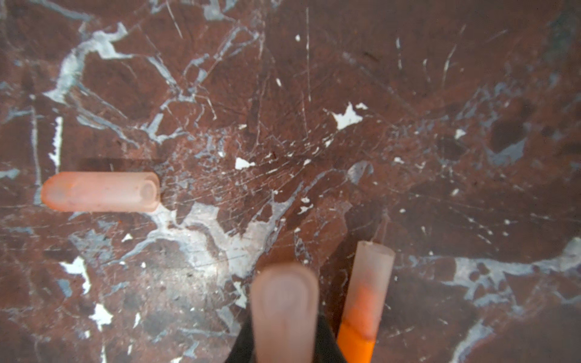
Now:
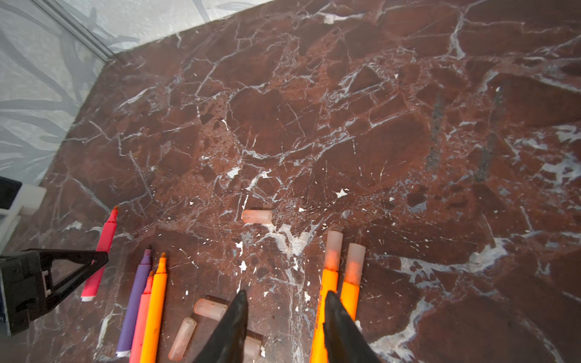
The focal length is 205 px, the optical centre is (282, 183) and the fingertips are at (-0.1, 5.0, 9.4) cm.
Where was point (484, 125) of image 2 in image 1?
out of view
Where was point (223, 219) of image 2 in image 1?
out of view
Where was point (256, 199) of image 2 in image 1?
[96, 134]
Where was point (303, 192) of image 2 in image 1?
[243, 113]
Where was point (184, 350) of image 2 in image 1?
out of view
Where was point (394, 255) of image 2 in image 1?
[447, 255]
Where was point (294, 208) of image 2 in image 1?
[221, 159]
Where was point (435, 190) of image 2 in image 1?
[547, 113]
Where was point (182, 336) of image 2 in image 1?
out of view
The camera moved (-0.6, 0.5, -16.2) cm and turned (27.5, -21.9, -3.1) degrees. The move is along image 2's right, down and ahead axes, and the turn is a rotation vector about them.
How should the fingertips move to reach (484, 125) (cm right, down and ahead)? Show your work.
Same point in image 1: out of view, so can't triangulate
Estimated depth ≈ 21.2 cm
Right of the camera ≈ 21.0 cm
Down from the camera ≈ -5.6 cm
Offset = (right, down, depth) - fingertips = (21.0, -5.6, 21.2) - (-0.1, 5.0, 9.4) = (21.1, -10.6, 11.8) cm
If I closed now, would that point be between the fingertips? no
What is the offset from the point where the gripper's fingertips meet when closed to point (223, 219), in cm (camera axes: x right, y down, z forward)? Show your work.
Same point in image 1: out of view, so can't triangulate
Estimated depth ≈ 27.9 cm
Right of the camera ≈ -8.1 cm
Down from the camera ≈ 4.7 cm
Offset = (right, down, depth) - fingertips = (-8.1, 4.7, 27.9) - (-0.1, 5.0, 9.4) = (-8.0, -0.3, 18.5) cm
If I closed now, would that point be between the fingertips? no
